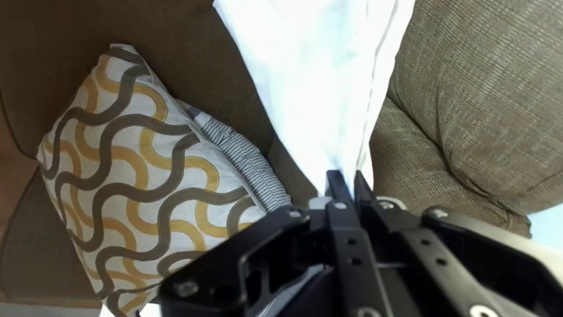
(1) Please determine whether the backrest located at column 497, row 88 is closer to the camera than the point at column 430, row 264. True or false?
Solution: false
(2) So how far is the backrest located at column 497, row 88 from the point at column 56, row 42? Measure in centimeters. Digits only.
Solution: 73.4
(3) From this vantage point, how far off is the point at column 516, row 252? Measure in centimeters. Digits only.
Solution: 9.8
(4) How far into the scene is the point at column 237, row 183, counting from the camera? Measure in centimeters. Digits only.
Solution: 60.8
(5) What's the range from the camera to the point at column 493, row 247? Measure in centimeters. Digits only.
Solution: 10.2
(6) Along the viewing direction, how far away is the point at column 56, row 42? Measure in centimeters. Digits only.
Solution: 61.9
